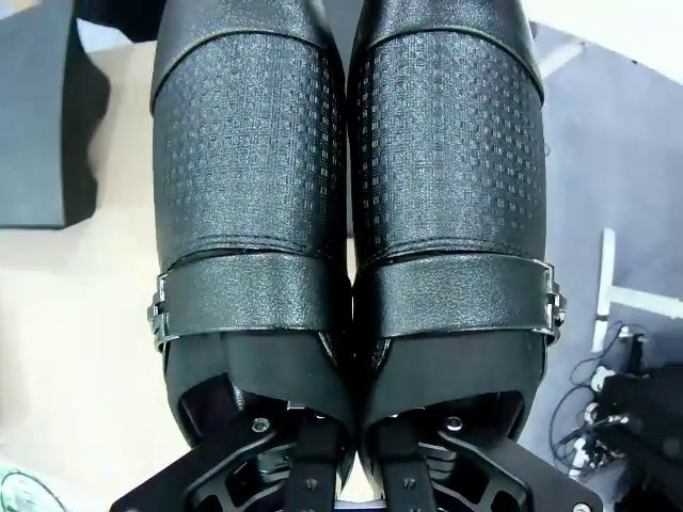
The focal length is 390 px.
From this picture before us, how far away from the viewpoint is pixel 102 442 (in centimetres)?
39.0

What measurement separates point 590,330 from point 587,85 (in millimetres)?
958

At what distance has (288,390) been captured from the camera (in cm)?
10.1

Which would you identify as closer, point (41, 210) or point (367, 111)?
point (367, 111)

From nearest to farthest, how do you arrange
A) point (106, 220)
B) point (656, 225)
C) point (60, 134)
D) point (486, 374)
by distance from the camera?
point (486, 374) → point (60, 134) → point (106, 220) → point (656, 225)

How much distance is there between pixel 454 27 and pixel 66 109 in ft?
1.218

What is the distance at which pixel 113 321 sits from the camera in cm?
38.4

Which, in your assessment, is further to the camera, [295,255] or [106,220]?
[106,220]

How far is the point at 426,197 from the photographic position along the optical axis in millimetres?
105

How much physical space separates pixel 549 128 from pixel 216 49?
142.2cm

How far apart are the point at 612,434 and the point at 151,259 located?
5.047 ft

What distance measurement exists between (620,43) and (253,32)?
22.92 inches

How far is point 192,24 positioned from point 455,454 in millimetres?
155

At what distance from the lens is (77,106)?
1.020 ft

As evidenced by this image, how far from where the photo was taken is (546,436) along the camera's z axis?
1.281 meters

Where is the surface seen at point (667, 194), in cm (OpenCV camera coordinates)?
(141.9, -30.1, 124.4)

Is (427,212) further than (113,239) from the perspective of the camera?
No

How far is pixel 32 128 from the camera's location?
0.942ft

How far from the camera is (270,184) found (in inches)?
4.22

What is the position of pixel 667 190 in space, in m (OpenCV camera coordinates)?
(1.420, -0.320, 1.243)

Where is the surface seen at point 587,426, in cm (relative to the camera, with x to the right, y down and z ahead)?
(98.3, 65.3, 124.1)

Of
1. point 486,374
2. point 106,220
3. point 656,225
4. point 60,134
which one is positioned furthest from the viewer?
point 656,225

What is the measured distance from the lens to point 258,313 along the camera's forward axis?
102 millimetres
